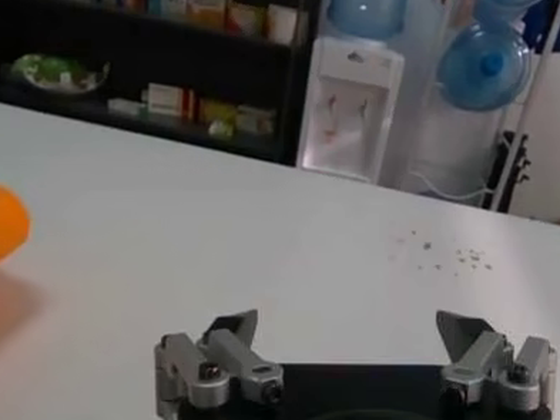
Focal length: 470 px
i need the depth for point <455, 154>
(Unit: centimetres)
184 centimetres

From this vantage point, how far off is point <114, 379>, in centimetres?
31 centimetres

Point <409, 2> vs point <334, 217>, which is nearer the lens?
point <334, 217>

